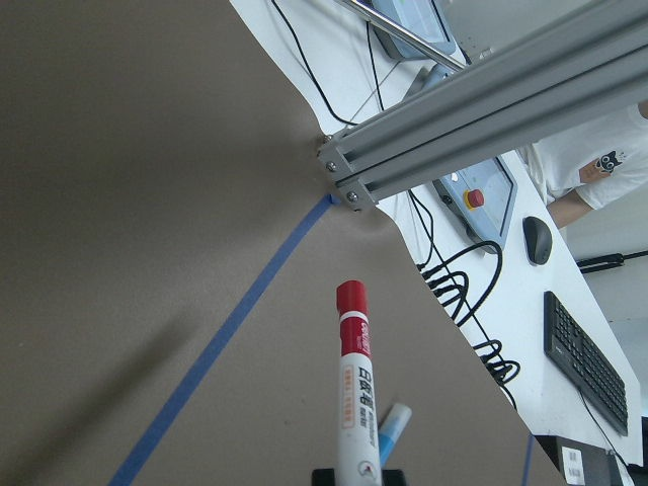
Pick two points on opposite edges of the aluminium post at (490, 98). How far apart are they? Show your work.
Physical size ~ 6.4 cm
Edge pixels: (477, 63), (511, 150)
Size in the image = sqrt((511 - 477)**2 + (150 - 63)**2) = 93 px
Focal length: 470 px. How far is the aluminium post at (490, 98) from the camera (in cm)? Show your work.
Depth = focal length * physical size / size in the image = 470 * 6.4 / 93 = 32.3 cm
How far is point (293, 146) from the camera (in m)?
0.390
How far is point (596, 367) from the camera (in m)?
1.077
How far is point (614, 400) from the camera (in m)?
1.109
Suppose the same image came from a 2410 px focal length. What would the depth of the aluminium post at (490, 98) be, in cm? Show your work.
Depth = focal length * physical size / size in the image = 2410 * 6.4 / 93 = 165.8 cm
